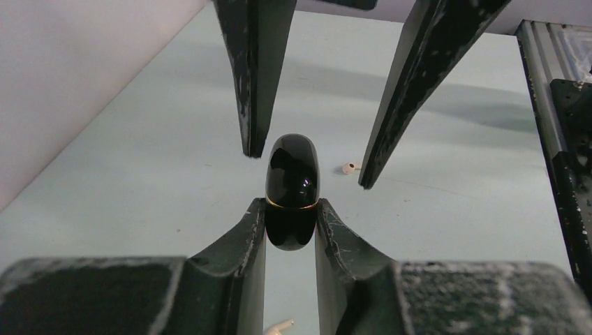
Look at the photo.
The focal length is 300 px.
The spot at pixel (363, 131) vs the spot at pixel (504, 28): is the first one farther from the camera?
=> no
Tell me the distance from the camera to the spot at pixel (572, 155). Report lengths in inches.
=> roughly 16.5 inches
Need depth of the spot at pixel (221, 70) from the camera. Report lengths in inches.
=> roughly 22.8 inches
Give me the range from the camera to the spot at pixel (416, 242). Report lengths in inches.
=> roughly 14.1 inches
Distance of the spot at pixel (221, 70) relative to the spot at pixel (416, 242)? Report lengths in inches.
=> roughly 18.0 inches
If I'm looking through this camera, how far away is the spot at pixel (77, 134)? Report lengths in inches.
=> roughly 19.5 inches
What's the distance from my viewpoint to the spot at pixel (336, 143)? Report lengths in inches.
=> roughly 17.9 inches
